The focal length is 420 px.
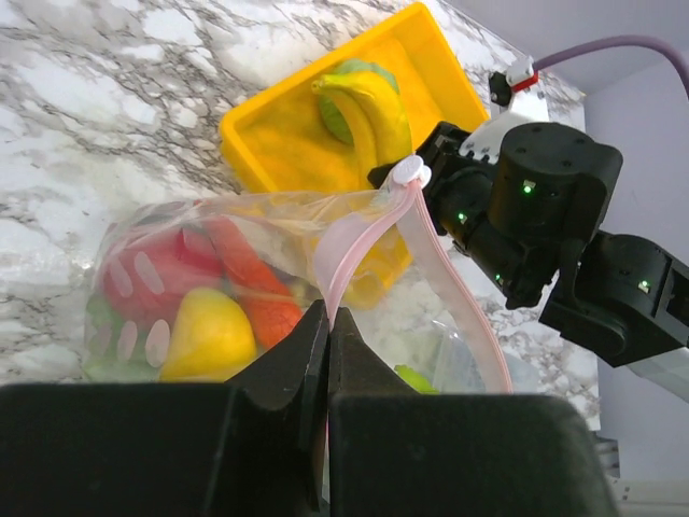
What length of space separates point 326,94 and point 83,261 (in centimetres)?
27.5

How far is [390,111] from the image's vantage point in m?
0.41

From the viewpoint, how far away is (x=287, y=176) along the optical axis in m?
0.49

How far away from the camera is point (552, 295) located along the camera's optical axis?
28.8cm

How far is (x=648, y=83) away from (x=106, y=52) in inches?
38.18

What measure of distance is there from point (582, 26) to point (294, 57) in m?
0.57

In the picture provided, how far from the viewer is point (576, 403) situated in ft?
2.51

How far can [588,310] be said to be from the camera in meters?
0.27

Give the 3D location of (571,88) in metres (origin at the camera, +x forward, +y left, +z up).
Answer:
(0.905, -0.485, 0.379)

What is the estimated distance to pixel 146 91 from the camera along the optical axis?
417 millimetres

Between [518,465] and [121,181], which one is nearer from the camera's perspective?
[518,465]

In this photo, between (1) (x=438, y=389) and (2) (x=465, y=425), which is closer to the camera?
(2) (x=465, y=425)

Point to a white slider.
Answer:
(407, 172)

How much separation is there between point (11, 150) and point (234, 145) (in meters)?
0.18

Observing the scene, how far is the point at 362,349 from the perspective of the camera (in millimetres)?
100

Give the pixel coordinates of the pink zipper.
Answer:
(355, 242)

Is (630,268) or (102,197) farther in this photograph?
(102,197)

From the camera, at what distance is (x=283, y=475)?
60 mm

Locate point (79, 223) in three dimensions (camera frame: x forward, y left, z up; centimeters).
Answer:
(37.1, 23.8, 3.6)
